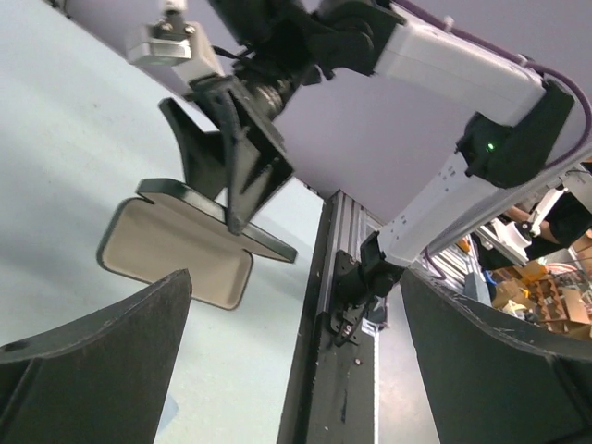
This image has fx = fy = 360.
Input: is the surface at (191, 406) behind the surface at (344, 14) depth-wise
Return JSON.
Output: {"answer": true}
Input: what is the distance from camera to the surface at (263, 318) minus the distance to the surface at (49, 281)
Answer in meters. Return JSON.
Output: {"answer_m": 0.148}
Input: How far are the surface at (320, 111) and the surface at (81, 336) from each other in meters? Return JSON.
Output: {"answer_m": 0.775}
